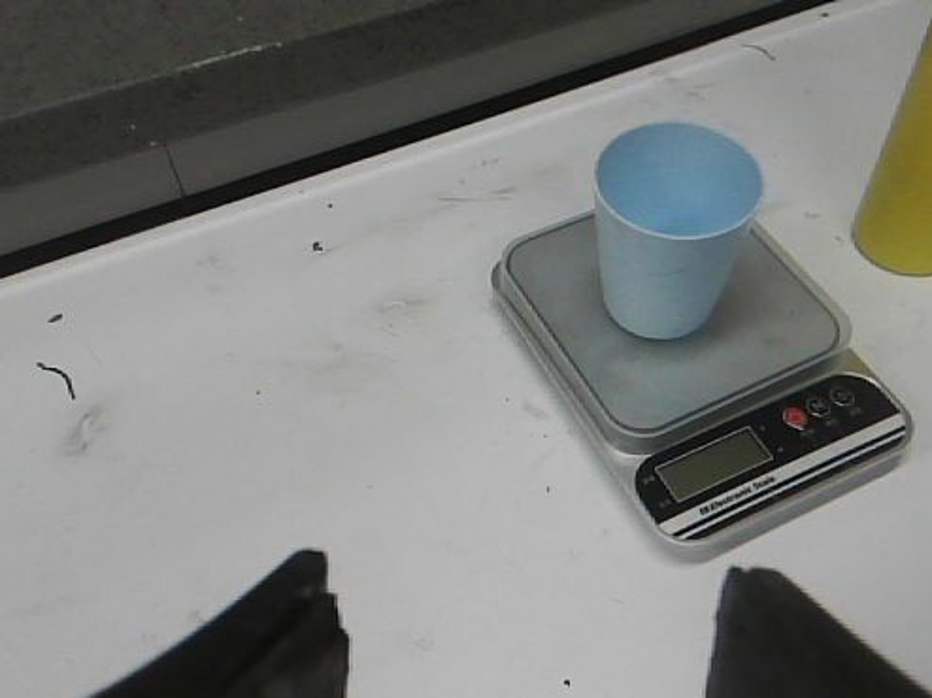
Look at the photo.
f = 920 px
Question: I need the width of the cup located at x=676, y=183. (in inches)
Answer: 2.6 in.

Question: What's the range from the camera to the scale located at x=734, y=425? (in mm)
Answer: 451 mm.

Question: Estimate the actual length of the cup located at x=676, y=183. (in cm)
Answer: 9.9 cm.

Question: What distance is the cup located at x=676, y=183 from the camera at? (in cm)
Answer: 44.9 cm.

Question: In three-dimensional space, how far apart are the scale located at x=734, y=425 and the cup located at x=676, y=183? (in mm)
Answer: 121 mm.

